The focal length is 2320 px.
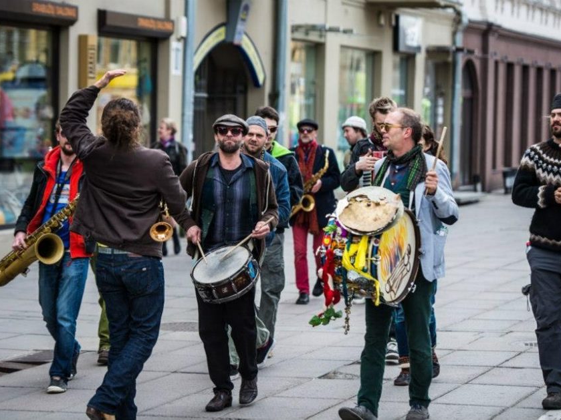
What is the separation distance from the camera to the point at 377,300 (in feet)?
39.6

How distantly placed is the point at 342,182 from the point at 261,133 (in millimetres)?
853

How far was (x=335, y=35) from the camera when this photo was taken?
4562 cm

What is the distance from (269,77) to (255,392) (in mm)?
27080

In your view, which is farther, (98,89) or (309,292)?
(309,292)

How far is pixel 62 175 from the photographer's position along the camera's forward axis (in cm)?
1498

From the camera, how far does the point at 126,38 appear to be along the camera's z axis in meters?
33.1

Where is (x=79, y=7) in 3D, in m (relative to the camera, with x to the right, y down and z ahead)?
(-2.62, -2.65, 30.26)

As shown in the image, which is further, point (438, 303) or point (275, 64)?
point (275, 64)

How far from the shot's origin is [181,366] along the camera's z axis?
53.1 ft

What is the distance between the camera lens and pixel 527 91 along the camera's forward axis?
71.2m

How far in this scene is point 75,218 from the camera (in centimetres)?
1250

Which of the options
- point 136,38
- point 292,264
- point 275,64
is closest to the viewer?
point 292,264

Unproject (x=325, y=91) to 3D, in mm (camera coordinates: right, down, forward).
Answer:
(873, -2307, 45266)

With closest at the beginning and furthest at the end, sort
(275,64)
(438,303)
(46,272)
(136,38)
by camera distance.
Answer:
(46,272) < (438,303) < (136,38) < (275,64)

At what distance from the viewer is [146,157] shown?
1215 centimetres

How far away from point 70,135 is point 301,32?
30.3 metres

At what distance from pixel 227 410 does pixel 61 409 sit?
38.5 inches

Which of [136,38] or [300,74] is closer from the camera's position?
[136,38]

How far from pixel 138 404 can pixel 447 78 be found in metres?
45.9

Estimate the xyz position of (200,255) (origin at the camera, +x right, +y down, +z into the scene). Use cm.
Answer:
(-47, 27, 1384)

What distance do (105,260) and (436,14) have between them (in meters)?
44.8

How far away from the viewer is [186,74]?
35310mm
